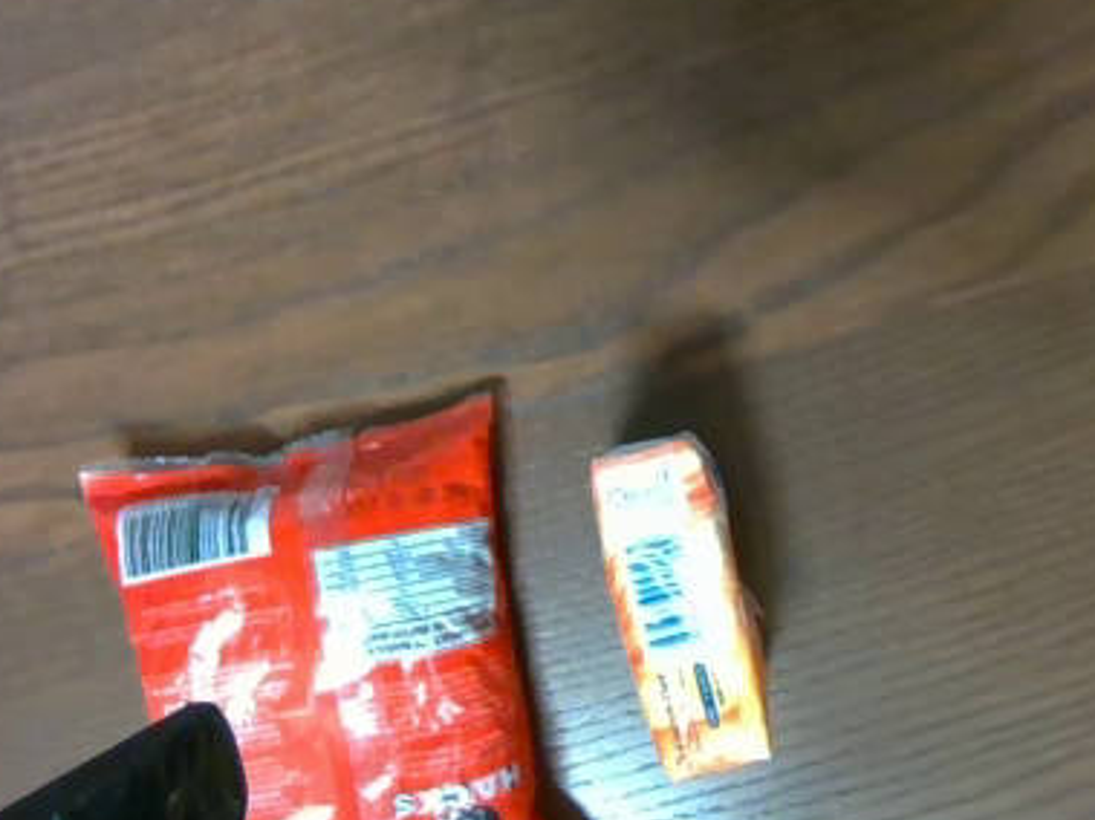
Could the gripper sweep through the whole right half of the photo and hit the red pouch? no
A person facing toward the camera: which side of the packet at pixel (674, 584) is the red pouch on for them, right or left? right
